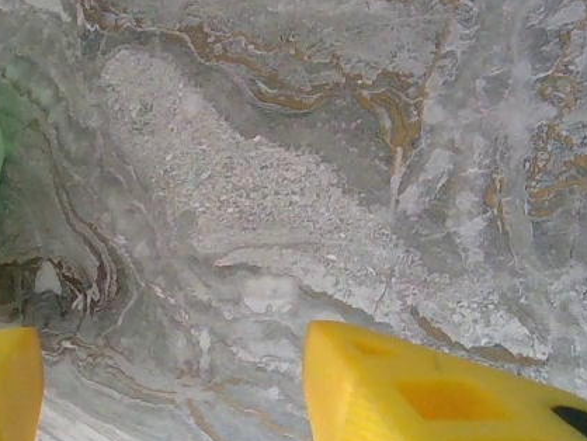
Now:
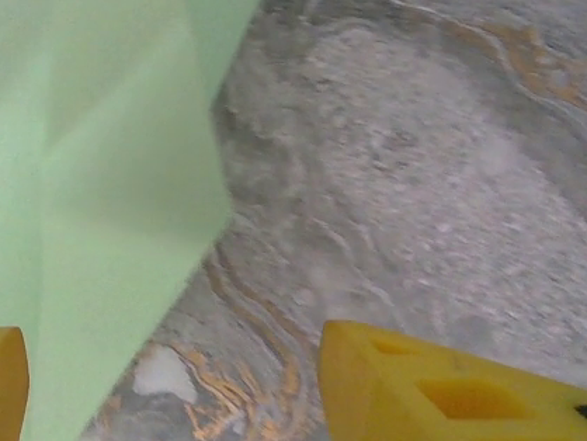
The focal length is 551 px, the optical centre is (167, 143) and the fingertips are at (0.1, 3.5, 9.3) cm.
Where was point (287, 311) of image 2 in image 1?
[98, 227]
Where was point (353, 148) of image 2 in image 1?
[123, 120]
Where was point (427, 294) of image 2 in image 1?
[163, 201]
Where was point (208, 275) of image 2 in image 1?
[64, 213]
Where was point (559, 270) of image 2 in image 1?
[229, 169]
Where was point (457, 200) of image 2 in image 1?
[173, 138]
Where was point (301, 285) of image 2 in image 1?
[104, 210]
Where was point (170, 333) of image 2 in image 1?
[49, 252]
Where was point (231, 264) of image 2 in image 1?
[73, 204]
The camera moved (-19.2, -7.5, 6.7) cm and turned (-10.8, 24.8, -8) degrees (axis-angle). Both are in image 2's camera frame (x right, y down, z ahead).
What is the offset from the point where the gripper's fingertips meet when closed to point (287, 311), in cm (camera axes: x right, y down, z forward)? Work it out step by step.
In image 1: (98, 227)
Lens distortion: small
Without the rotation = (98, 227) rotated by (10.8, -24.8, 8) degrees = (-180, 96)
Shift in x = -180 - 287 = -467 px
Pixels from centre = -180 - 167 = -347 px
Depth = (focal length * move right - pixels from centre * move ahead) / shift = (551 * (-19.2) - (-347) * 6.7) / (-467) = (-10579.2 - (-2324.9)) / (-467) = -8254.3 / (-467) = 17.7 cm
Right of the camera = (x - centre x) * depth / focal length = (287 - 167) * 17.7 / 551 = 3.9 cm
Down from the camera = (y - centre y) * depth / focal length = (311 - 143) * 17.7 / 551 = 5.4 cm
From the fingertips = (right, down, depth) - fingertips = (3.9, 5.4, 17.7) - (0.1, 3.5, 9.3) = (3.8, 1.9, 8.4) cm
Would the fingertips close on that exact spot? no
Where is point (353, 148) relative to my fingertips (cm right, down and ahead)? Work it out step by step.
In image 1: (123, 120)
Lens distortion: small
Without the rotation = (123, 120) rotated by (10.8, -24.8, 8) degrees = (-136, -25)
Shift in x = -136 - 353 = -489 px
Pixels from centre = -136 - 167 = -303 px
Depth = (focal length * move right - pixels from centre * move ahead) / shift = (551 * (-19.2) - (-303) * 6.7) / (-489) = (-10579.2 - (-2030.1)) / (-489) = -8549.1 / (-489) = 17.5 cm
Right of the camera = (x - centre x) * depth / focal length = (353 - 167) * 17.5 / 551 = 5.9 cm
Down from the camera = (y - centre y) * depth / focal length = (148 - 143) * 17.5 / 551 = 0.2 cm
From the fingertips = (right, down, depth) - fingertips = (5.9, 0.2, 17.5) - (0.1, 3.5, 9.3) = (5.8, -3.3, 8.2) cm
Would the fingertips close on that exact spot? no
